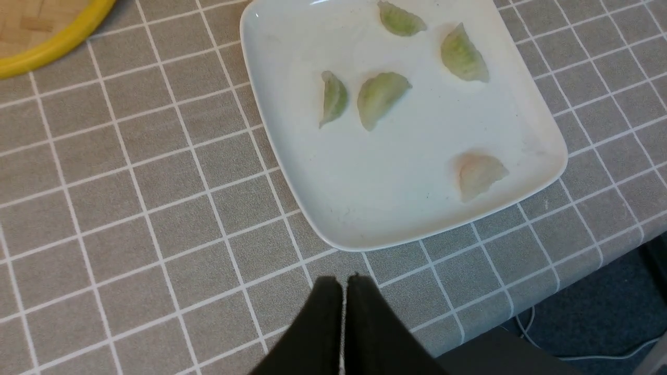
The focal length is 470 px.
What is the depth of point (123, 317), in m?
0.34
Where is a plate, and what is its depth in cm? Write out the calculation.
Location: (292, 130)
Endpoints: (271, 144), (519, 53)
Size in pixels = √((519 - 271)² + (144 - 53)²) = 264 px
Real size ≈ 23.5 cm
Distance = focal length · real size / size in pixels = 470 · 23.5 / 264 = 41.8 cm
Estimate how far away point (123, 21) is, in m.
0.40
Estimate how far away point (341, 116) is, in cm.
39.8
